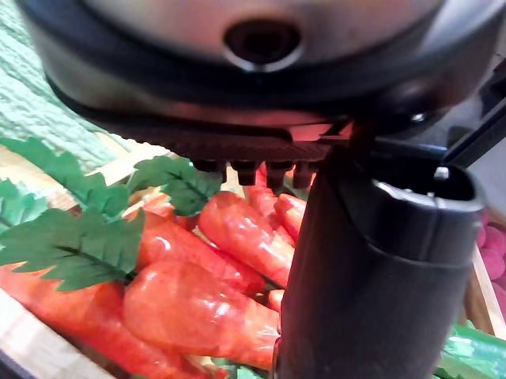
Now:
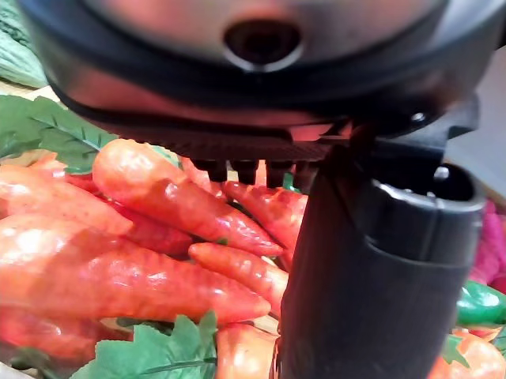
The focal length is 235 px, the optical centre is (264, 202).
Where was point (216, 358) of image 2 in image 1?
out of view
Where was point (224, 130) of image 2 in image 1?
on the gripper
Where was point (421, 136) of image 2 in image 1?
moved
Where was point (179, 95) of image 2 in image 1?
on the gripper
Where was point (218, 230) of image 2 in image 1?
hidden
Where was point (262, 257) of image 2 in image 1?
hidden
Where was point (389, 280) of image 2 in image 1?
on the gripper
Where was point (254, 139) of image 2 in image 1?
on the gripper
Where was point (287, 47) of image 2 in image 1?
on the gripper
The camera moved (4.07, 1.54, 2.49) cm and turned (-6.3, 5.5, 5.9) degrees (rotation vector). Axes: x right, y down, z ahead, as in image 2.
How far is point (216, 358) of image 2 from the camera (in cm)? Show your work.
In image 1: out of view, so can't triangulate
Estimated depth ≈ 11.8 cm
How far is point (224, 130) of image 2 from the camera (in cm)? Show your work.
In image 1: it moves with the camera, so can't triangulate
Estimated depth ≈ 5.6 cm
